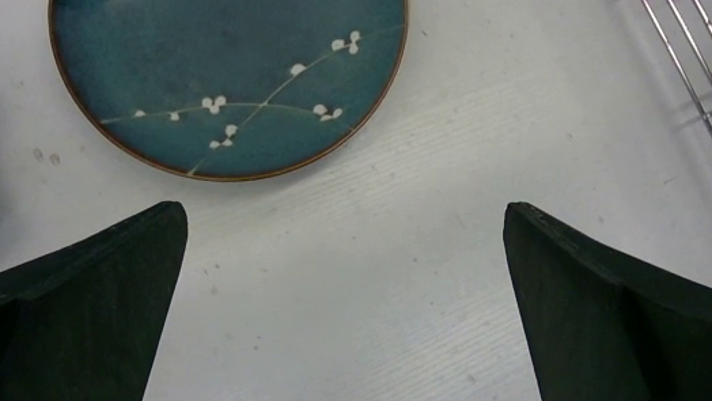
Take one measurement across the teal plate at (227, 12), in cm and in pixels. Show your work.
Physical size: about 22.0 cm
Edge pixels: (48, 14), (408, 14)
Size in the image = 408 - 48 = 360 px
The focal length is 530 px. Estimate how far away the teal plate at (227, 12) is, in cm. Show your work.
Depth = focal length * physical size / size in the image = 530 * 22.0 / 360 = 32.4 cm
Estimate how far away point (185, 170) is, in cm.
31.3
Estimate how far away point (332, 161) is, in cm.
36.6
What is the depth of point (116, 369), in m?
0.109
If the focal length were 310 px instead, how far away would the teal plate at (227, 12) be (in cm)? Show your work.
Depth = focal length * physical size / size in the image = 310 * 22.0 / 360 = 18.9 cm
